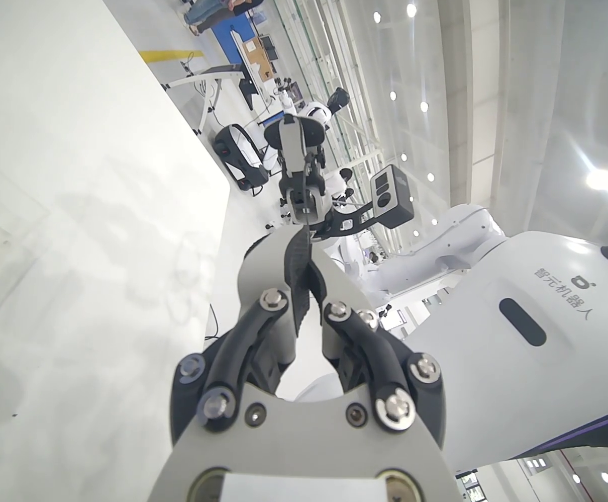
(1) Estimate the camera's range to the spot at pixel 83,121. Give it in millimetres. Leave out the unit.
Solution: 275
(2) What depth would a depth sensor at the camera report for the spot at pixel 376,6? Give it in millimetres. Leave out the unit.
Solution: 3830
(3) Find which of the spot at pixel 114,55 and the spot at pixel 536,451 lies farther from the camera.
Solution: spot at pixel 114,55
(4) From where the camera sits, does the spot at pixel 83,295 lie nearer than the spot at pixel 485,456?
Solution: yes
